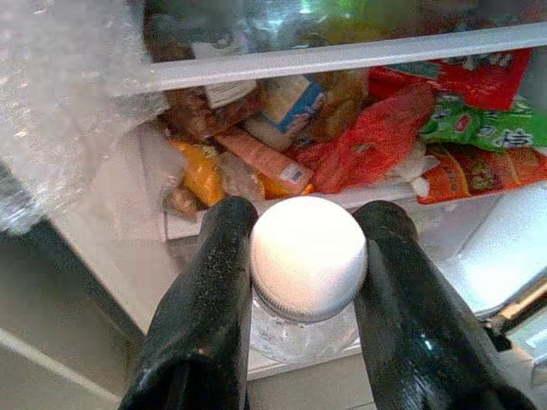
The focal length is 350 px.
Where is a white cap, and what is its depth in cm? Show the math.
Pixel: (308, 254)
Edge pixels: (308, 196), (308, 322)
Apparent size = 322 − 196 = 126 px
Real size ≈ 3.0 cm
Depth = focal length × real size / apparent size = 350 × 3.0 / 126 = 8.3 cm
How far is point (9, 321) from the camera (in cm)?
38.0
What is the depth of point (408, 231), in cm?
8.2
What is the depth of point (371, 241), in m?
0.080
